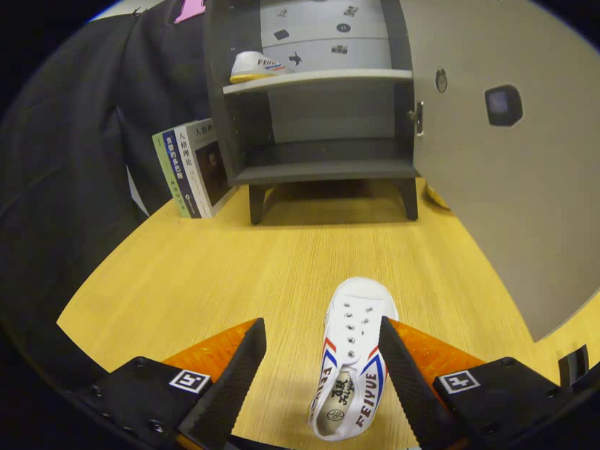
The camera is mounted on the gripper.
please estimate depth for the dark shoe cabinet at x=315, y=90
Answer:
20.8 inches
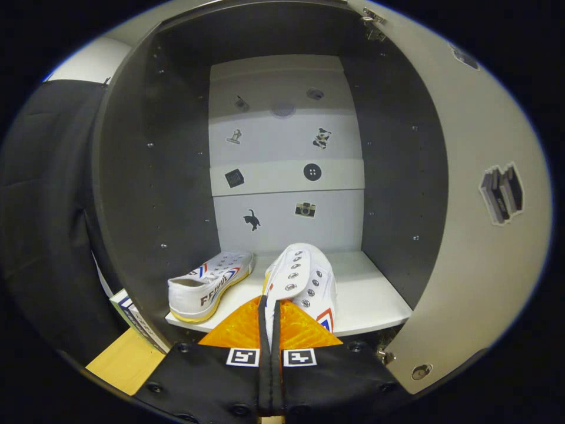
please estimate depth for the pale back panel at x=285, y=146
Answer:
15.2 inches
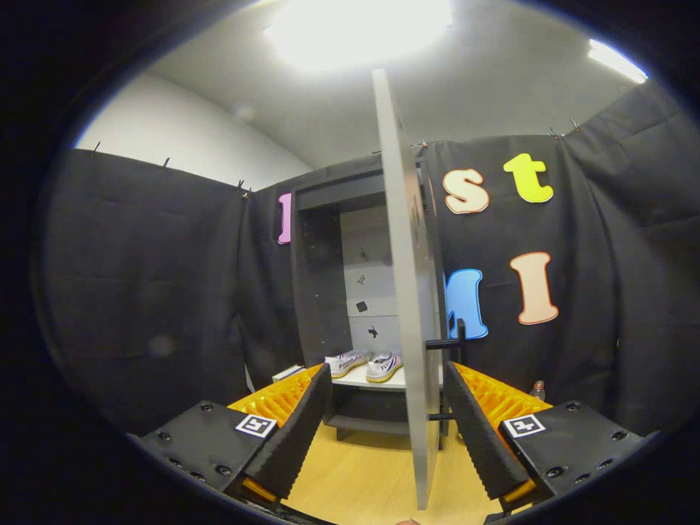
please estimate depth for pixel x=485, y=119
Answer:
57.6 inches
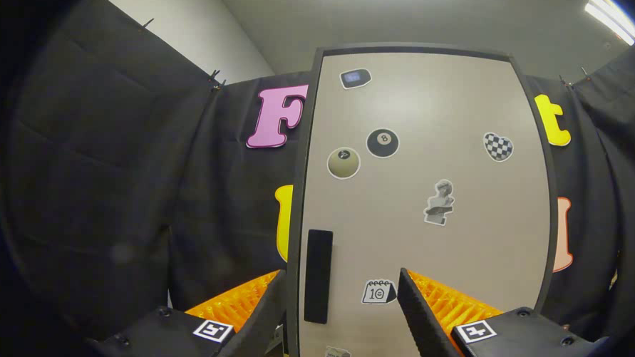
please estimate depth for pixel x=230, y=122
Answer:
38.6 inches
